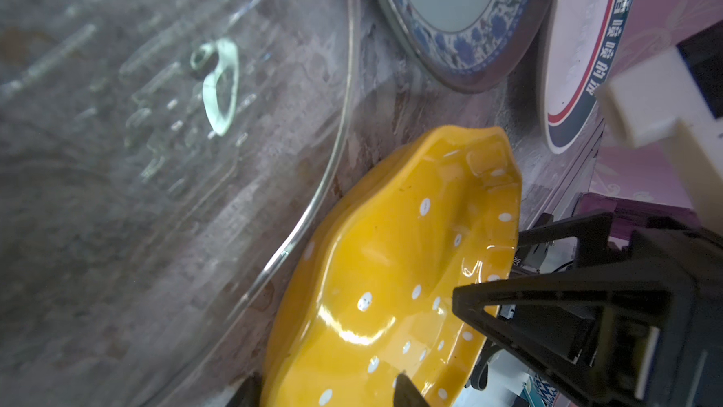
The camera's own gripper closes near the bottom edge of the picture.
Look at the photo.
Find the gripper displacement, left-right and up-down in the camera view, that aligns it with the yellow dotted plate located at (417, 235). I need it in centimeters. Just the number. Positive means right and down.
(+4.2, -2.9)
The yellow dotted plate: still ahead of the fingertips after they advance 7 cm in the direction they face? Write 1 for yes and 0 for no.
0
